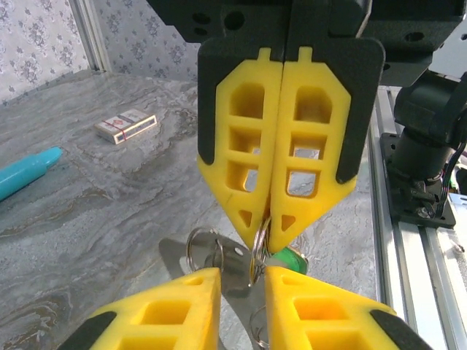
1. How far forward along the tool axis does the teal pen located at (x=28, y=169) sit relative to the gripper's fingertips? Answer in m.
0.277
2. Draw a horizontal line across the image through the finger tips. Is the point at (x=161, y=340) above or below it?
below
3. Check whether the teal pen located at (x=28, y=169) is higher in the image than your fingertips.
yes
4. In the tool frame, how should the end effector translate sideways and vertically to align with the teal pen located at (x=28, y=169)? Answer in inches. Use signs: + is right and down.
(-11.3, 3.4)
